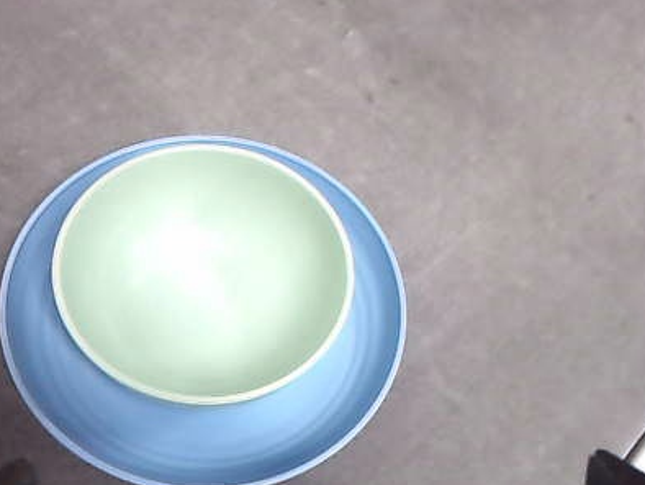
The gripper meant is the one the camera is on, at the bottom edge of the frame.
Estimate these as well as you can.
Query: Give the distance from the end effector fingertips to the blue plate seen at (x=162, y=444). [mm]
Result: 242 mm
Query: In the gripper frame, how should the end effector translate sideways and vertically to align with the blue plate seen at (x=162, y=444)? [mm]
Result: left 73 mm, down 117 mm
